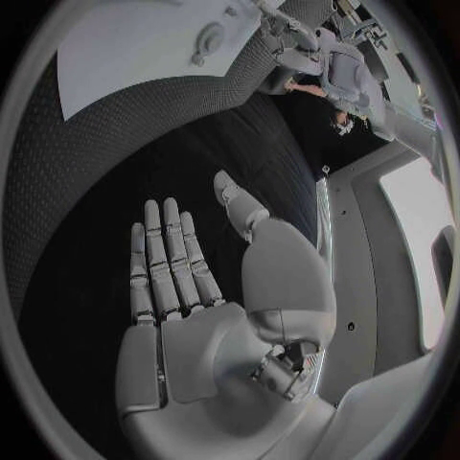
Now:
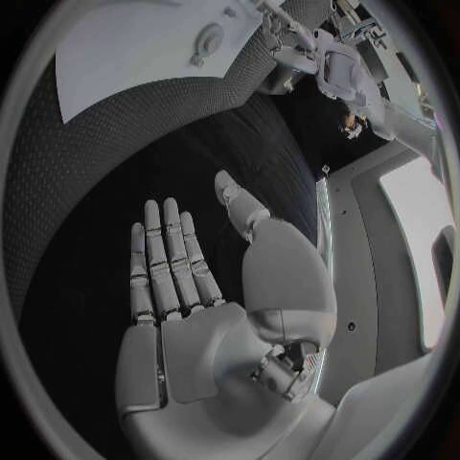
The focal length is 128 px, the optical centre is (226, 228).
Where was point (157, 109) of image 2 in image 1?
[158, 108]
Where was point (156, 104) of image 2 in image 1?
[157, 103]
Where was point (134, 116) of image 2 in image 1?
[135, 114]
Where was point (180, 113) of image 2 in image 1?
[181, 112]
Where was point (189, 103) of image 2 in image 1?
[189, 101]
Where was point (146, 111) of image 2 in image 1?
[146, 109]
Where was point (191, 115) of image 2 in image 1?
[191, 114]
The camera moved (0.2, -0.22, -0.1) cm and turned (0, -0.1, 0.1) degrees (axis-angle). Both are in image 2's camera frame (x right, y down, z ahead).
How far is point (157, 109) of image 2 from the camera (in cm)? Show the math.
Same point in image 1: (158, 108)
Lens distortion: too large to triangulate
Depth by eye ~ 20.4 cm
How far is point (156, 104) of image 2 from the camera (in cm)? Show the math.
Same point in image 1: (157, 103)
Lens distortion: too large to triangulate
Depth by eye ~ 19.1 cm
